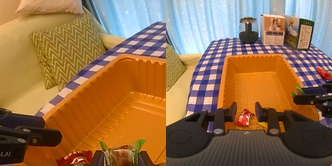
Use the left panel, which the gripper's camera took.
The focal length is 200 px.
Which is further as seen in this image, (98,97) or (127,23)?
(127,23)

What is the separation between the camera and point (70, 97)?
31.9cm

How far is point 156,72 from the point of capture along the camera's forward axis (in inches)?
13.13

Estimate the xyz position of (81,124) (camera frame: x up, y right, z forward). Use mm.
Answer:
(-65, -3, 322)

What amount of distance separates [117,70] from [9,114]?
0.705 feet

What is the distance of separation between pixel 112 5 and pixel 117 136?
1210 mm

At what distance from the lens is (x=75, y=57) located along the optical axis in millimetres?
1223

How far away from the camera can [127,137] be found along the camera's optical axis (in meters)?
0.294

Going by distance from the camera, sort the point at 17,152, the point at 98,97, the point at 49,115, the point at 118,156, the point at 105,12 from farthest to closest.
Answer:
1. the point at 105,12
2. the point at 98,97
3. the point at 49,115
4. the point at 17,152
5. the point at 118,156

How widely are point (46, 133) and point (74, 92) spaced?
0.123 metres

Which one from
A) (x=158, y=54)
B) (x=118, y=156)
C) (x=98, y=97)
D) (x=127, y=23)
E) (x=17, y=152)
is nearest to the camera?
(x=118, y=156)

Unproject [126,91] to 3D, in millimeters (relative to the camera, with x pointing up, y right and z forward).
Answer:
(-15, 81, 381)

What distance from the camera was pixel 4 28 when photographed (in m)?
1.257

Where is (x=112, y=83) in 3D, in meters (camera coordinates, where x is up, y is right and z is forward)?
(0.000, 0.051, 0.361)

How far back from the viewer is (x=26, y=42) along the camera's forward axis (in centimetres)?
127.6

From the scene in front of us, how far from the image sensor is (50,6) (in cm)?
128.6

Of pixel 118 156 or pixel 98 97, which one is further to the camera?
pixel 98 97

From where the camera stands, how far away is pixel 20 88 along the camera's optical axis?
1.327m

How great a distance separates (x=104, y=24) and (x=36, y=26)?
0.486 m

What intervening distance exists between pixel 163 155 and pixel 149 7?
949 millimetres

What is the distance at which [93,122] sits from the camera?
33.7 centimetres

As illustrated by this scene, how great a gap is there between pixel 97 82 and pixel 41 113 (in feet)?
0.513

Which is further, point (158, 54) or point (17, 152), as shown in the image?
point (158, 54)
